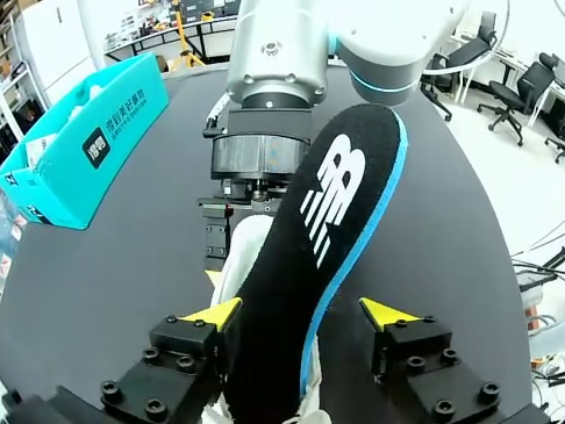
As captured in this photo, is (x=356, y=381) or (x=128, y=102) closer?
(x=356, y=381)

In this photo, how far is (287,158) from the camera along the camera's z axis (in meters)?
0.14

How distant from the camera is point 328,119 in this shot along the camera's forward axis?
452 millimetres

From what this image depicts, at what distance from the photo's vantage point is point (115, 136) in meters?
0.38

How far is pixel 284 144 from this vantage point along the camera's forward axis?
0.14 m

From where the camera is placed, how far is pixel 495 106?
2035mm

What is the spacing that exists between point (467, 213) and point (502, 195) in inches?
64.49

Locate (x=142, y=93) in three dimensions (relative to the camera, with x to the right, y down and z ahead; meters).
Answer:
(-0.320, -0.261, 0.439)

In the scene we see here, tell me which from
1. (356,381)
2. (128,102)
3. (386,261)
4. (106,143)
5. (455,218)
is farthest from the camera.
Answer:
(128,102)

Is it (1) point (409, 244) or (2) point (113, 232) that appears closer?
(1) point (409, 244)

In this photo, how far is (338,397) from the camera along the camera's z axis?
0.19m

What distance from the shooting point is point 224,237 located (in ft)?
0.74

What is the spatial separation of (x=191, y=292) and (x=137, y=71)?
0.47 m

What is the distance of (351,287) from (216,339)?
208 mm

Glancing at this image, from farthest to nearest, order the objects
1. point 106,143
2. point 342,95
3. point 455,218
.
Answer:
1. point 342,95
2. point 106,143
3. point 455,218

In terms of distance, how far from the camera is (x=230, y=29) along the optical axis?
91.27 inches

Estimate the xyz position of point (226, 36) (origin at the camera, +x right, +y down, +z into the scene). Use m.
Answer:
(-0.742, -2.143, 2.403)

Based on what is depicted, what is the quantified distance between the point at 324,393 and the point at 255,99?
0.28 meters

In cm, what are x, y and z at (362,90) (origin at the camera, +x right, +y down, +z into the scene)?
(9.9, -15.6, 27.4)

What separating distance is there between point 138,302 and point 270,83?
0.948 ft

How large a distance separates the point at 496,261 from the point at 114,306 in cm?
53.4

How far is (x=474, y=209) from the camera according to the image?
0.30m

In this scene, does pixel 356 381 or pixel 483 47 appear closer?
pixel 356 381
